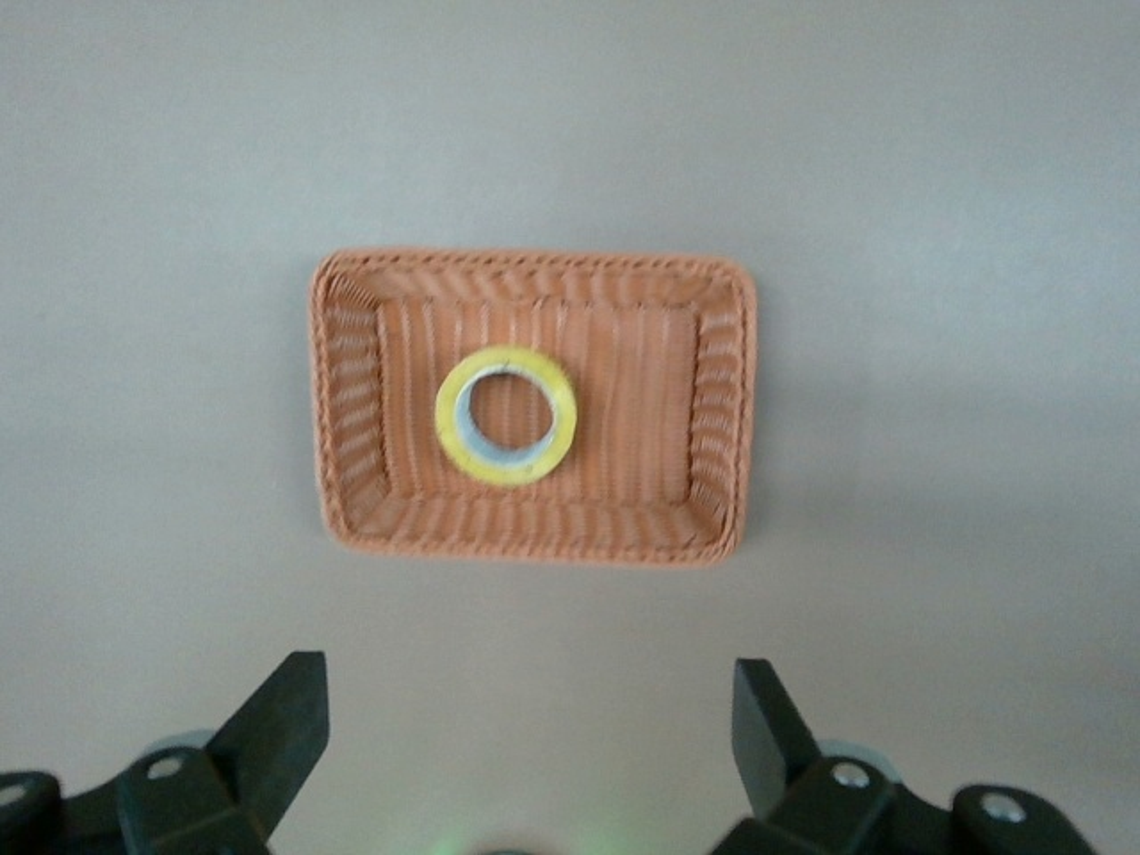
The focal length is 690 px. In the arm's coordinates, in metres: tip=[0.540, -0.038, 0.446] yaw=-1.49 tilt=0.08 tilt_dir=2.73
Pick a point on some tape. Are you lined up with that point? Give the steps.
Tape: pixel (492, 464)
Where the gripper would land: (583, 424)
Gap right in the picture ≈ -0.075 m
Gap up in the picture ≈ -0.027 m
Picture right, in the arm's axes = (cos(yaw), sin(yaw)) = (cos(-1.49), sin(-1.49)) = (0.081, -0.997)
Picture up, in the arm's axes = (-sin(yaw), cos(yaw)) = (0.997, 0.081)
Move = gap right × picture right + gap up × picture up = -0.075 × (0.081, -0.997) + (-0.027) × (0.997, 0.081) = (-0.033, 0.073) m
New position = tip + move = (0.540, -0.038) + (-0.033, 0.073) = (0.507, 0.035) m
Distance to move = √((-0.033)² + 0.073²) = 0.080 m
Lined up (within 0.02 m)? 0.080 ≥ 0.02, so no
